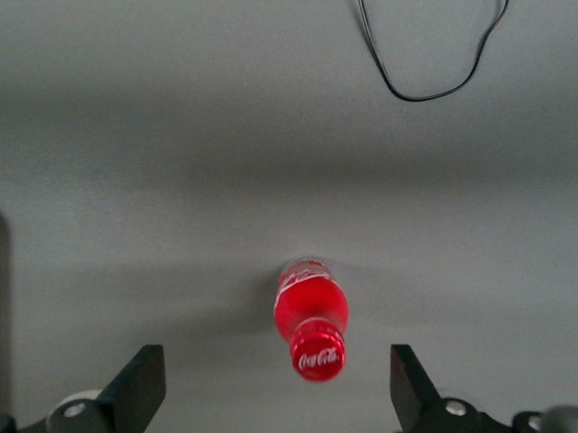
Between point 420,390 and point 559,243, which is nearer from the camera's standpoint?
point 420,390

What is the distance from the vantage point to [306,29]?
1.176 ft

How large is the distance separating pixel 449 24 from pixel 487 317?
0.284 meters

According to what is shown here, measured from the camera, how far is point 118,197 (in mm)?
358

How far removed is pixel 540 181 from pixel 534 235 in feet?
0.175

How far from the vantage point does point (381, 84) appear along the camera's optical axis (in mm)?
360

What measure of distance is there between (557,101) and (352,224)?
0.233 metres

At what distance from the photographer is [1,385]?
14.13 inches

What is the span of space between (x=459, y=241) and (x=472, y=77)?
157mm

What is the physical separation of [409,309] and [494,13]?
0.295 m

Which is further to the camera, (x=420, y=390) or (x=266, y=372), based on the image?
(x=266, y=372)

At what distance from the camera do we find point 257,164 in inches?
14.15

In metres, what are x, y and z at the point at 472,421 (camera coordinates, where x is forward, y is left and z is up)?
(0.088, -0.043, -0.048)

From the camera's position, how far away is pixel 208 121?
14.10 inches

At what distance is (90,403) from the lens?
101mm

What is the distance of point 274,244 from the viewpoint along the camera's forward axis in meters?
0.361

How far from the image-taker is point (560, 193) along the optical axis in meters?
0.364

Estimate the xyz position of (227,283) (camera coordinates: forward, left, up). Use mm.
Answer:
(361, 58, -63)

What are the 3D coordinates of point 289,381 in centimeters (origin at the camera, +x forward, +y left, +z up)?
(36.3, -0.1, -15.8)

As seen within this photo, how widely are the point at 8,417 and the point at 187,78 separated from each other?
12.46 inches

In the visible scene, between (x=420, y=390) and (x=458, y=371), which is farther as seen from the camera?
(x=458, y=371)
